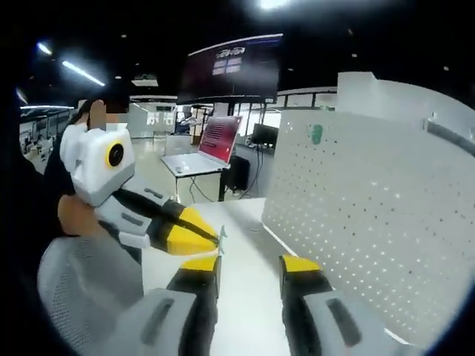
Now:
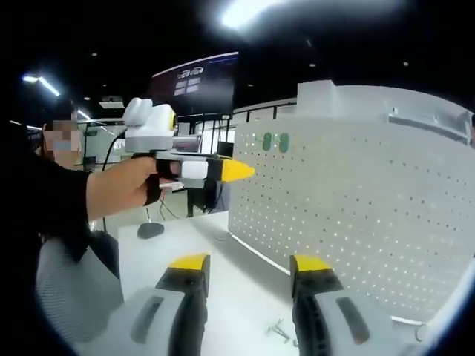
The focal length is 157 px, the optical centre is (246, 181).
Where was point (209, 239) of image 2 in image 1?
[241, 229]
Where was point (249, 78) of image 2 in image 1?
[291, 61]
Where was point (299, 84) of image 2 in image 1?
[340, 74]
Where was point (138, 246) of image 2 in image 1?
hidden
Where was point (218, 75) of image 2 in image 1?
[262, 56]
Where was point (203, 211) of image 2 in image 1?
[233, 192]
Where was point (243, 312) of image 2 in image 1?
[263, 310]
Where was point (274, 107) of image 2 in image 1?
[313, 93]
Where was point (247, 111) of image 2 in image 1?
[286, 95]
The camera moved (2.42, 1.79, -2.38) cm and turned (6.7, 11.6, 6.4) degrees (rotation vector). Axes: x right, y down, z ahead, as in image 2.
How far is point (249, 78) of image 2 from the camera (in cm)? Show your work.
In image 1: (291, 61)
Lens distortion: too large to triangulate
Depth: about 299.5 cm
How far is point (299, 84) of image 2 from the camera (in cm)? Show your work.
In image 1: (340, 74)
Lens distortion: too large to triangulate
Depth: about 266.7 cm
